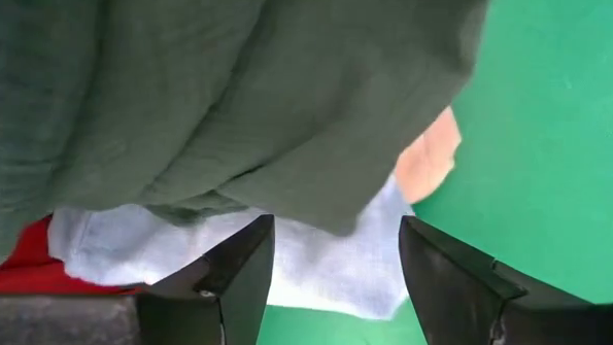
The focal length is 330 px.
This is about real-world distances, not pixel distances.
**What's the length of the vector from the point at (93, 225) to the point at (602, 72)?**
They're about 35.4 cm apart.

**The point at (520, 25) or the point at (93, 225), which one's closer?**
The point at (93, 225), it seems.

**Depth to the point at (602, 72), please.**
Depth: 23.1 cm.

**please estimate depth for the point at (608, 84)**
The point at (608, 84) sits about 22.8 cm away.

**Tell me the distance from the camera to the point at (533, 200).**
Maybe 23.0 cm.

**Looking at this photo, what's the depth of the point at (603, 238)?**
Estimated at 21.5 cm.

